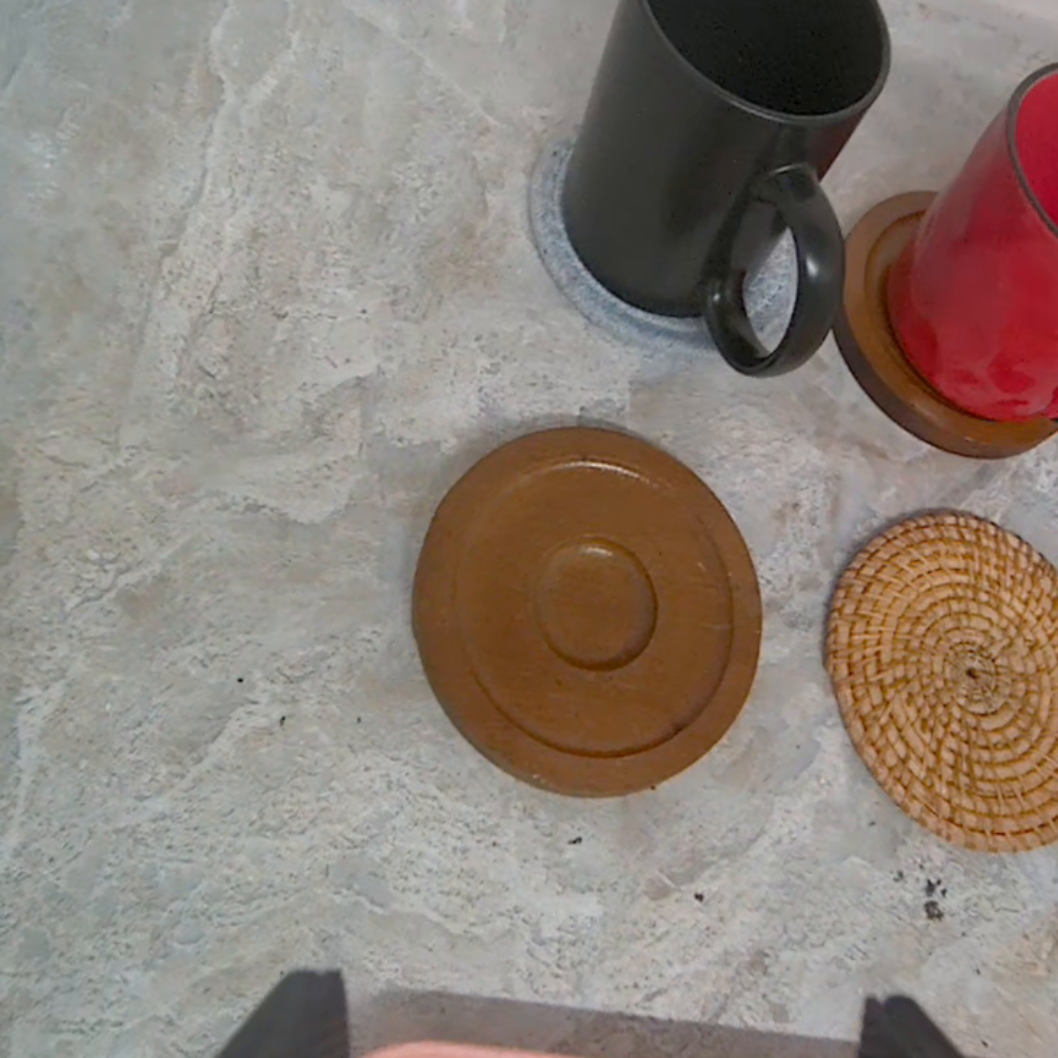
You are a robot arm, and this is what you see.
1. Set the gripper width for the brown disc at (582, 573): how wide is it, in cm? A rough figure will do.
11 centimetres
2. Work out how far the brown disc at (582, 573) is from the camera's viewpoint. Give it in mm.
309 millimetres
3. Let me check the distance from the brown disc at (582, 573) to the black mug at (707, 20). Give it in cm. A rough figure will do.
18 centimetres
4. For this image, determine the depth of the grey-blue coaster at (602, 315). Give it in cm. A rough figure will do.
35 centimetres
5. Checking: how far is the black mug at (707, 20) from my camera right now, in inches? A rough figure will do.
13 inches
